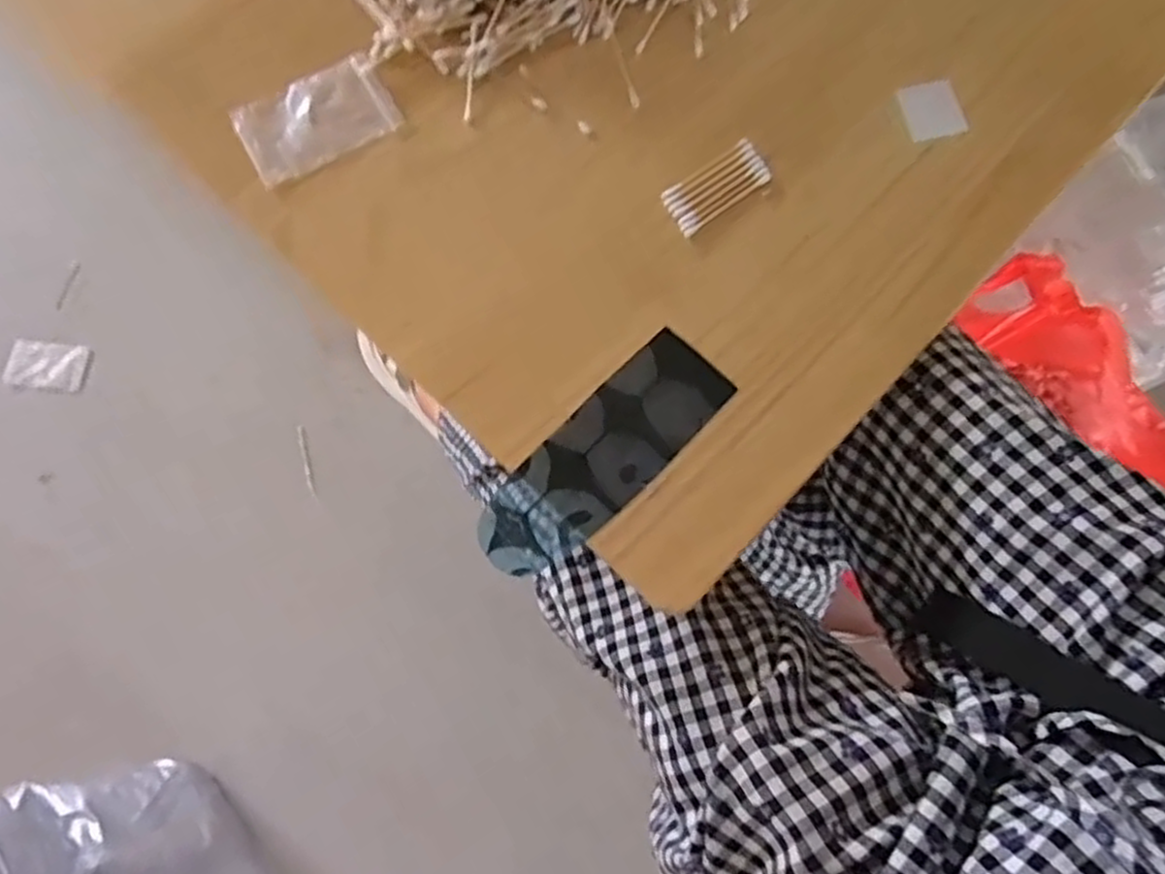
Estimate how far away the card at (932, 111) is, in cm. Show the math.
Edge pixels: (923, 82), (940, 140)
Physical size ≈ 4.1 cm
Apparent size = √((940 - 923)² + (140 - 82)²) = 60 px
Focal length ≈ 760 px
Depth = focal length · physical size / apparent size = 760 · 4.1 / 60 = 51.9 cm
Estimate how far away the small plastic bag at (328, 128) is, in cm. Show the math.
Edge pixels: (246, 154), (386, 88)
Physical size ≈ 10.4 cm
Apparent size = √((386 - 246)² + (154 - 88)²) = 155 px
Depth = focal length · physical size / apparent size = 760 · 10.4 / 155 = 51.0 cm
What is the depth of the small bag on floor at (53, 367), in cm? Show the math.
Edge pixels: (5, 363), (90, 371)
Physical size ≈ 11.8 cm
Apparent size = √((90 - 5)² + (371 - 363)²) = 85 px
Depth = focal length · physical size / apparent size = 760 · 11.8 / 85 = 105.5 cm
